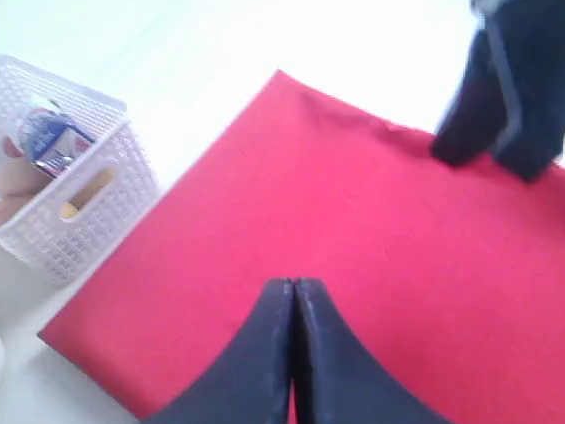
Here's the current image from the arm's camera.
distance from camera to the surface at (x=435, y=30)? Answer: ~51.7 cm.
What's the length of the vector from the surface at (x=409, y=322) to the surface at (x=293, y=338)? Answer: ~25.6 cm.
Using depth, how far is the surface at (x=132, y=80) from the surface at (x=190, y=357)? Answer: ~36.3 cm.
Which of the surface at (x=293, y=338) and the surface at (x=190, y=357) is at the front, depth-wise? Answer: The surface at (x=293, y=338).
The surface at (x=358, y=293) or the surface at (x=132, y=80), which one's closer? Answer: The surface at (x=358, y=293).
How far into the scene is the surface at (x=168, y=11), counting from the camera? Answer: ~66.2 cm.
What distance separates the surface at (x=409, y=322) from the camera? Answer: ~33.5 cm.
